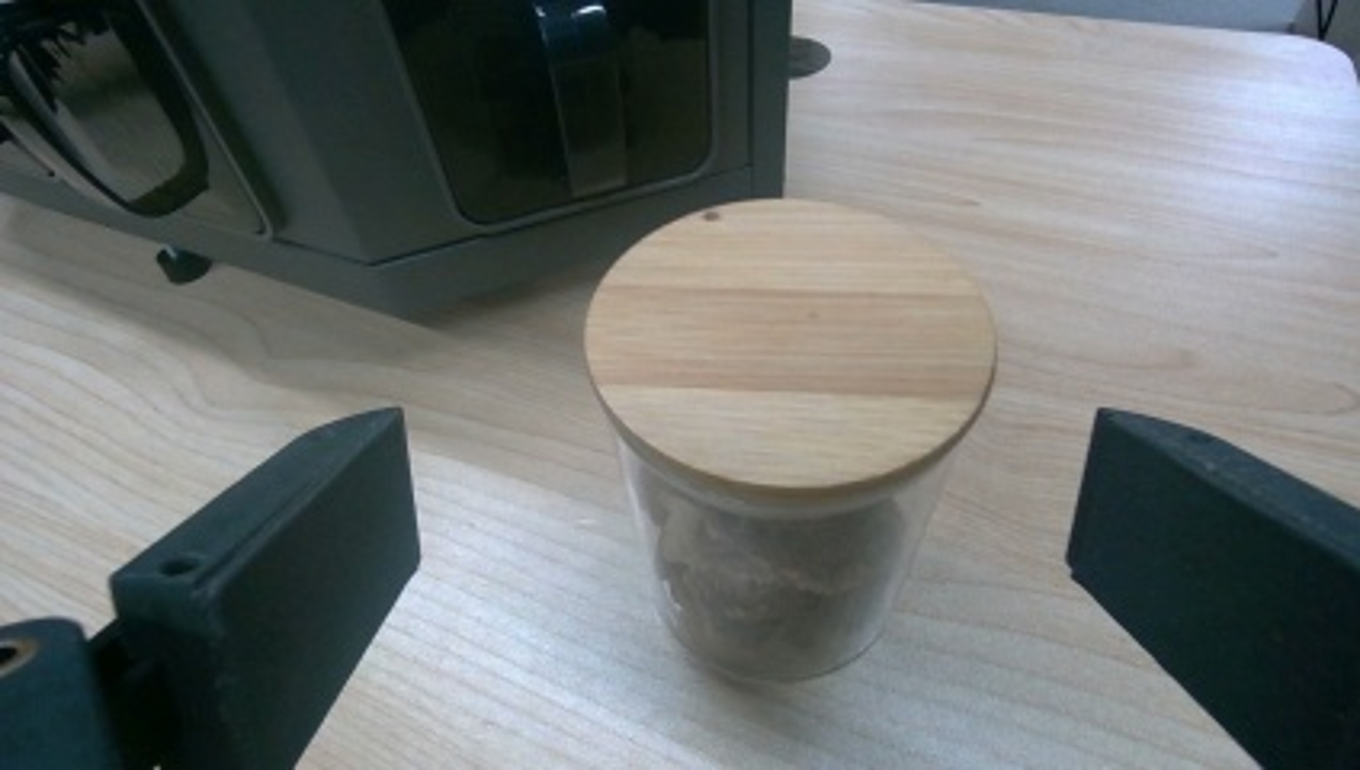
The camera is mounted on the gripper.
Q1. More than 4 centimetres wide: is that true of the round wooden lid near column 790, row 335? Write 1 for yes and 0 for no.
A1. 1

